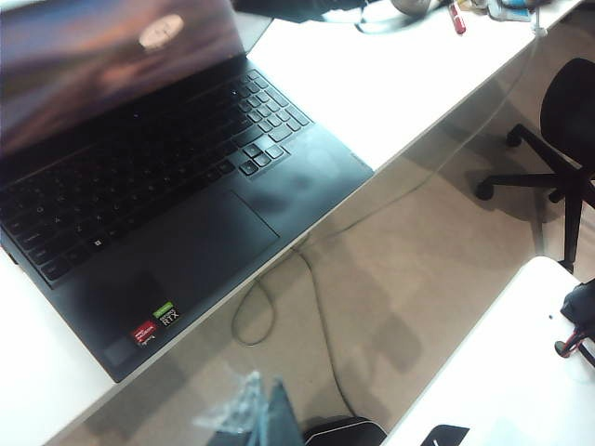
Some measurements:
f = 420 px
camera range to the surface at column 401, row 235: 146 cm
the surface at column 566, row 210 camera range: 155 cm
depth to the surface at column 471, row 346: 45 cm
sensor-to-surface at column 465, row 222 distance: 156 cm
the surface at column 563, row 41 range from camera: 246 cm
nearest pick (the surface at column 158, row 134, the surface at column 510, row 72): the surface at column 158, row 134
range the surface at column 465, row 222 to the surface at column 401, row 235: 28 cm
